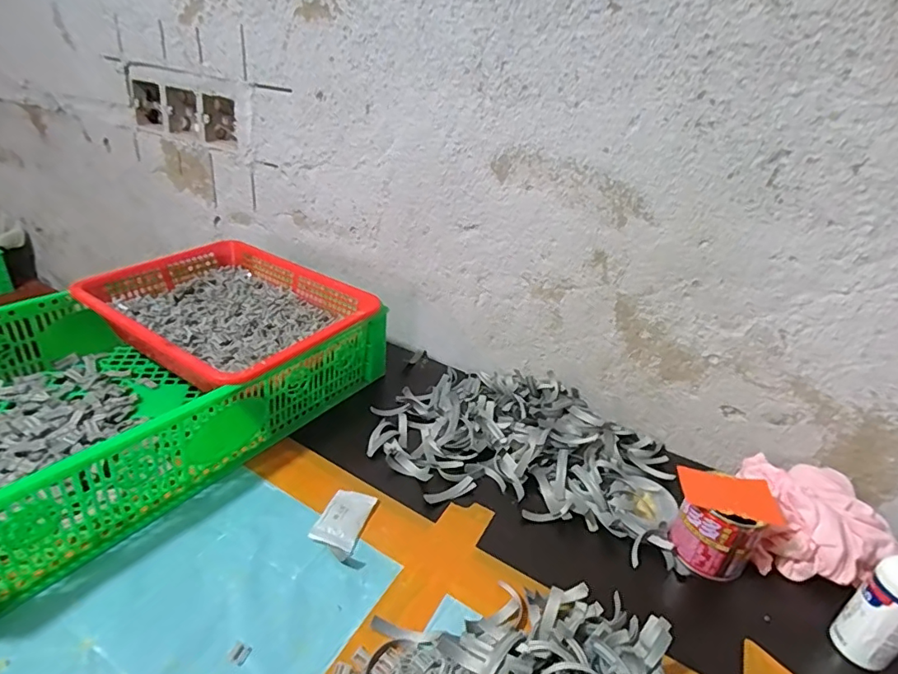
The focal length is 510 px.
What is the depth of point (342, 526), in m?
0.457
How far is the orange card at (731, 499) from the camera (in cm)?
45.3
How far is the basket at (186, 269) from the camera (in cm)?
62.0
